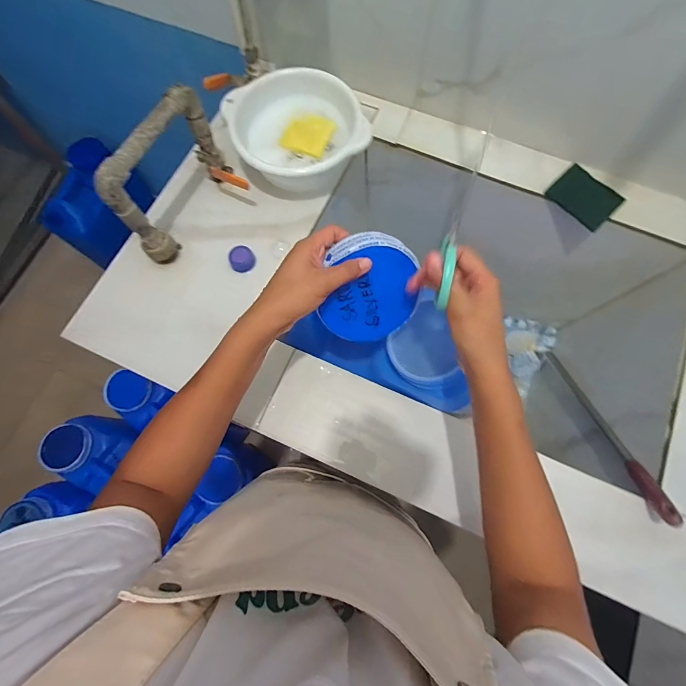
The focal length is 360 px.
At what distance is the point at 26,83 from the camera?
1262 mm

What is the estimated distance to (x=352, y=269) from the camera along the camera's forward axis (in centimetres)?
35.2

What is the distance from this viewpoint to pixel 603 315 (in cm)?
74.4

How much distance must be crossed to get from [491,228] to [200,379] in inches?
21.20

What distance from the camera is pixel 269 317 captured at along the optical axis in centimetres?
33.4

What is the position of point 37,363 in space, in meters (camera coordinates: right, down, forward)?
(-1.463, 0.097, 1.716)

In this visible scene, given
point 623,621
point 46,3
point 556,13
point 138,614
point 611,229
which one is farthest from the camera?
point 46,3

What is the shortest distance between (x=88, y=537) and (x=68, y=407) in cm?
144.7

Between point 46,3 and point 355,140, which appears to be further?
point 46,3

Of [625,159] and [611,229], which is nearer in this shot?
[625,159]

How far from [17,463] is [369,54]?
1.710 m

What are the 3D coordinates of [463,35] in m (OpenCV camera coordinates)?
(0.176, -0.449, 0.524)

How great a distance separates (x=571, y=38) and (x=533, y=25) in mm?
53

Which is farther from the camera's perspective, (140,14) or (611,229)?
(140,14)

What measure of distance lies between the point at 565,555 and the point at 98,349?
2.346 feet

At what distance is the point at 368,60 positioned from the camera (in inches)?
23.34

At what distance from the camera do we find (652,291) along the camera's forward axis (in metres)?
0.638

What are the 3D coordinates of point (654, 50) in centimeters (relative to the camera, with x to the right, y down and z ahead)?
(38.8, -36.4, 44.7)

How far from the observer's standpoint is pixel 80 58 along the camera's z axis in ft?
3.730

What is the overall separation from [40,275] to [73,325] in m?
1.405

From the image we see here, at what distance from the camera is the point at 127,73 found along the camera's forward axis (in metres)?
1.163

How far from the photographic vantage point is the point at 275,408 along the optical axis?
0.513m

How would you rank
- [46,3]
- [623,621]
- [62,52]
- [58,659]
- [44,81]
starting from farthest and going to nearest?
[44,81]
[62,52]
[46,3]
[623,621]
[58,659]
